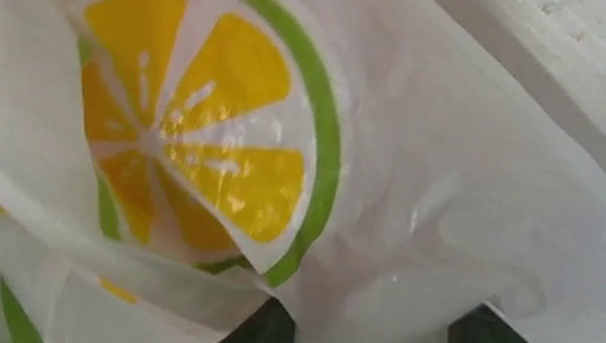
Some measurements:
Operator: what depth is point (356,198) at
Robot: Approx. 12.0 centimeters.
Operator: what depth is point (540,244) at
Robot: Approx. 13.2 centimeters.
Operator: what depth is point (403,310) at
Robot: Approx. 12.5 centimeters.
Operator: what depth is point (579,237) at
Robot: Approx. 13.6 centimeters.
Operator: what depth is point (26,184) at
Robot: Approx. 12.9 centimeters.
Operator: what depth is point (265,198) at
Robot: Approx. 12.0 centimeters.
